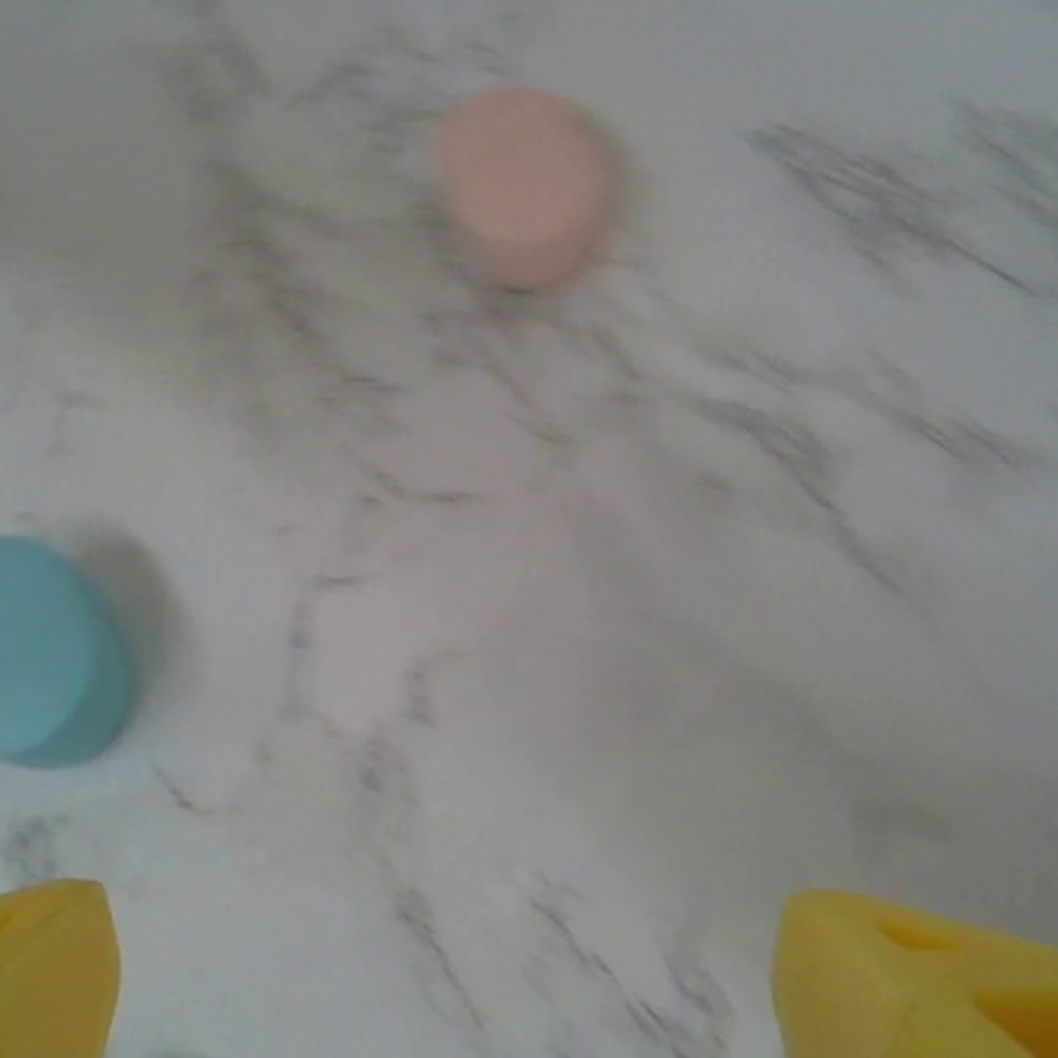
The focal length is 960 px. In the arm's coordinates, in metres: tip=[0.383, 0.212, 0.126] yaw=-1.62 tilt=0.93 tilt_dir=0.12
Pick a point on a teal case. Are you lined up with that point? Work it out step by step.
Teal case: pixel (30, 651)
Where the gripper would land if it went straight down: (567, 982)
Error right in the image ≈ -0.118 m
Error up in the image ≈ 0.070 m
Image right, in the arm's axes = (cos(yaw), sin(yaw)) = (cos(-1.62), sin(-1.62)) = (-0.049, -0.999)
Image up, in the arm's axes = (-sin(yaw), cos(yaw)) = (0.999, -0.049)
Move = error right * image right + error up * image up = -0.118 * (-0.049, -0.999) + 0.070 * (0.999, -0.049) = (0.076, 0.114) m
New position = tip + move = (0.383, 0.212) + (0.076, 0.114) = (0.459, 0.326) m
Distance to move = sqrt(0.076^2 + 0.114^2) = 0.137 m
Lined up (within 0.02 m)? 0.137 >= 0.02, so no
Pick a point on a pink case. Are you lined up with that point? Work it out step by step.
Pink case: pixel (525, 185)
Where the gripper would land if it went straight down: (567, 982)
Error right in the image ≈ 0.003 m
Error up in the image ≈ 0.189 m
Image right, in the arm's axes = (cos(yaw), sin(yaw)) = (cos(-1.62), sin(-1.62)) = (-0.049, -0.999)
Image up, in the arm's axes = (-sin(yaw), cos(yaw)) = (0.999, -0.049)
Move = error right * image right + error up * image up = 0.003 * (-0.049, -0.999) + 0.189 * (0.999, -0.049) = (0.189, -0.012) m
New position = tip + move = (0.383, 0.212) + (0.189, -0.012) = (0.572, 0.200) m
Distance to move = sqrt(0.189^2 + (-0.012)^2) = 0.189 m
Lined up (within 0.02 m)? 0.189 >= 0.02, so no
